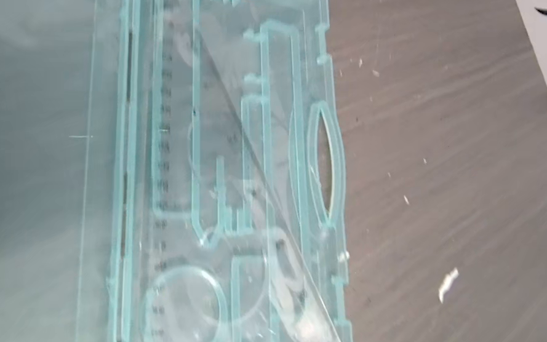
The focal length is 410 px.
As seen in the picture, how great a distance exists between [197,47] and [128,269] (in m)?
0.14

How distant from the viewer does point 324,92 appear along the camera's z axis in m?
0.33

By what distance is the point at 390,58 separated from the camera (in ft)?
1.26

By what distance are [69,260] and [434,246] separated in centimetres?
29.2

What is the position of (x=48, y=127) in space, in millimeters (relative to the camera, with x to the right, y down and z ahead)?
(-115, -21, 194)

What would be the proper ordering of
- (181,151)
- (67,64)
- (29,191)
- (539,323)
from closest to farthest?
(29,191), (67,64), (181,151), (539,323)

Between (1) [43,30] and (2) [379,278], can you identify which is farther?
(2) [379,278]

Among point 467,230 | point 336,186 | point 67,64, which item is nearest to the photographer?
point 67,64

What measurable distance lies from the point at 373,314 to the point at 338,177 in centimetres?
9.3

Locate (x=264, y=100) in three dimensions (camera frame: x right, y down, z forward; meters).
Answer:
(-0.008, -0.046, 0.287)

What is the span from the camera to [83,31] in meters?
0.21

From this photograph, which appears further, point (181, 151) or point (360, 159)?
point (360, 159)

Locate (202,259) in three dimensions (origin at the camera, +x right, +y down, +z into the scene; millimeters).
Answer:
(-42, 48, 238)

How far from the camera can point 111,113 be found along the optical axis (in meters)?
0.22

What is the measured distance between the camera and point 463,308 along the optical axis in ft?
1.25

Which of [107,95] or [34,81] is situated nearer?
[34,81]

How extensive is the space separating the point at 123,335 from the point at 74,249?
1.91 inches

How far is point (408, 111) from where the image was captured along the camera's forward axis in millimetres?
387

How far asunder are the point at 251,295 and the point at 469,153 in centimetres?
27.5

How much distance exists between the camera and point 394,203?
35.3 centimetres

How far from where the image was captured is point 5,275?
0.564ft

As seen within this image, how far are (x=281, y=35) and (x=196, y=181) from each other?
0.13 metres

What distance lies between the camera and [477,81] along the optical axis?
1.531 feet
